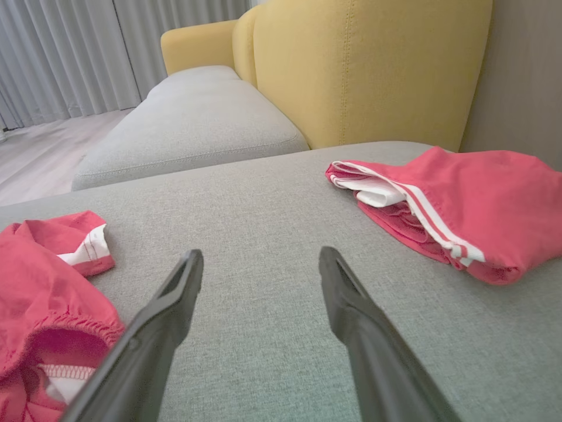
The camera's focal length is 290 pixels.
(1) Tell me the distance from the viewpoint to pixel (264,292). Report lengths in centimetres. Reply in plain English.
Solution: 20.7 cm, roughly.
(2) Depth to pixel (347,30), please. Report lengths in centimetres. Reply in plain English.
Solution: Its depth is about 54.0 cm.
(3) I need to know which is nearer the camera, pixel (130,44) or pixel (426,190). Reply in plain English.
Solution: Pixel (426,190) is in front.
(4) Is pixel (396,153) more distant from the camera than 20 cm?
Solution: Yes.
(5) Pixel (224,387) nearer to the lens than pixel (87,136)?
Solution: Yes.
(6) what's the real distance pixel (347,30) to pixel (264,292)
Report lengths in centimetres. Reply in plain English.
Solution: approx 52.1 cm
